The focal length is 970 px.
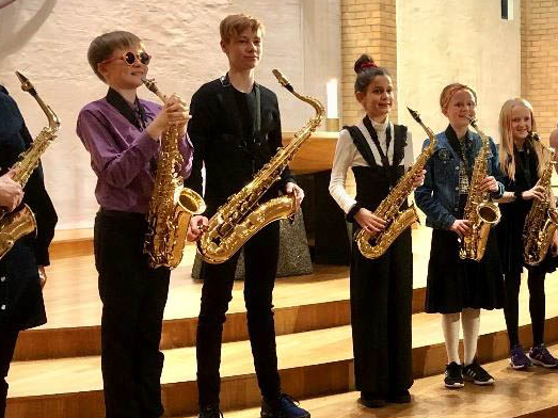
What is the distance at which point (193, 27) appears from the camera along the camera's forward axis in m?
8.15

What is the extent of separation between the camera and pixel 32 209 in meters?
3.13

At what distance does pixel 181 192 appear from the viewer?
3398 mm

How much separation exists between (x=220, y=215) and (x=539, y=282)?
6.94ft

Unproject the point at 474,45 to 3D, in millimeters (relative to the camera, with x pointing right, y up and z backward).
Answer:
(2191, 1836, -10916)

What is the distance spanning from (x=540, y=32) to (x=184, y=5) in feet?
18.6

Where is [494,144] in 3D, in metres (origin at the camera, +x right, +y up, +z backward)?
(1.05, 0.31, -4.71)

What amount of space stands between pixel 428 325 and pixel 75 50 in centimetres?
367

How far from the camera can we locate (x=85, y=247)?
24.2 ft

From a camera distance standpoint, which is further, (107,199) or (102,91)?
(102,91)

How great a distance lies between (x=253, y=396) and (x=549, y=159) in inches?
81.7

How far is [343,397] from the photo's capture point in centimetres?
451

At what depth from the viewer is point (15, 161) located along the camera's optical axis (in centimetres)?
305

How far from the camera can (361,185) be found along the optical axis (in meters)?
4.29

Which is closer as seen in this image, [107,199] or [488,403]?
[107,199]

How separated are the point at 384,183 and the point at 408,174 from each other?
12 centimetres

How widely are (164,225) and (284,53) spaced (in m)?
5.69

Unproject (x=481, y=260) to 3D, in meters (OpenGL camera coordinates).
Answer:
(0.95, -0.24, -4.54)

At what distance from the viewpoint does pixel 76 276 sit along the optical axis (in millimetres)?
6218

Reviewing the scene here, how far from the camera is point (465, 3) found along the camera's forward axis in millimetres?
10772

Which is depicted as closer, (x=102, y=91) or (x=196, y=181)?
(x=196, y=181)

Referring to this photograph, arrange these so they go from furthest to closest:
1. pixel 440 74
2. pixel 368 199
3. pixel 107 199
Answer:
pixel 440 74 → pixel 368 199 → pixel 107 199

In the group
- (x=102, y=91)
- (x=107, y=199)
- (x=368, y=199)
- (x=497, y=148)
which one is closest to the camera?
(x=107, y=199)
